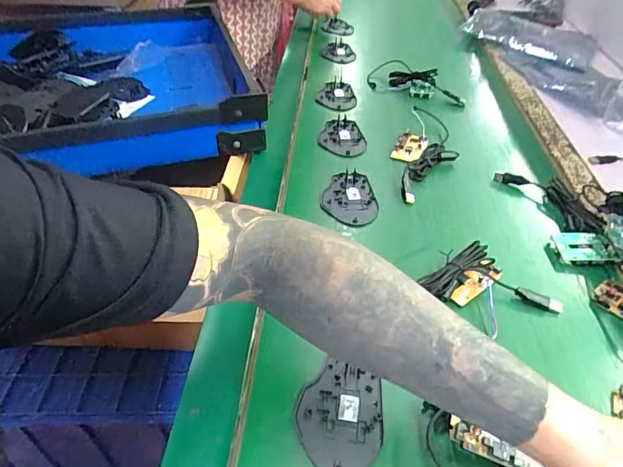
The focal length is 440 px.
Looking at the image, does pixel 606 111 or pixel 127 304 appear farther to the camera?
pixel 606 111

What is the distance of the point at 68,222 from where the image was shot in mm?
218

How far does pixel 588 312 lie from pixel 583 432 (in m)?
0.263

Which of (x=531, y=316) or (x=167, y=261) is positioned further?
(x=531, y=316)

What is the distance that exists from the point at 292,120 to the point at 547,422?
24.77 inches

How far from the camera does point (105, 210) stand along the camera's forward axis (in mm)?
234

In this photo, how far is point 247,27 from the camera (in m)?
1.088

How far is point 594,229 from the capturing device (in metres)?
0.555

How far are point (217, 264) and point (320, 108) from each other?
1.945ft

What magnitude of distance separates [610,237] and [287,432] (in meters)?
0.450

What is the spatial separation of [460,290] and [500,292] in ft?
0.158

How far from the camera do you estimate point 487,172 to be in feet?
2.249

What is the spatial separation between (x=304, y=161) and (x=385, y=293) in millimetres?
435

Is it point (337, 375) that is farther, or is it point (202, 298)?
point (337, 375)

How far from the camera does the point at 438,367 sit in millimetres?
278

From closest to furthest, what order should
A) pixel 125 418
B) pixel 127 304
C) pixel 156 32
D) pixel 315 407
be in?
pixel 127 304 → pixel 315 407 → pixel 125 418 → pixel 156 32

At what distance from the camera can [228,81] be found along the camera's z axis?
848 mm

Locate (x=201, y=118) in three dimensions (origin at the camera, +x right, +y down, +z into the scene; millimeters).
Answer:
(-156, -163, 629)

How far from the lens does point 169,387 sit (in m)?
0.829

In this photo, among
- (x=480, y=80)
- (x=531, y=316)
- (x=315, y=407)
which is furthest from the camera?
(x=480, y=80)

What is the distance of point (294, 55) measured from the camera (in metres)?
1.008

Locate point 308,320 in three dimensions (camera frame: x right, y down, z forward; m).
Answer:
(-0.002, 0.059, 0.300)

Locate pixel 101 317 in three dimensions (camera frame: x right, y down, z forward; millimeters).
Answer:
(-116, 46, 244)
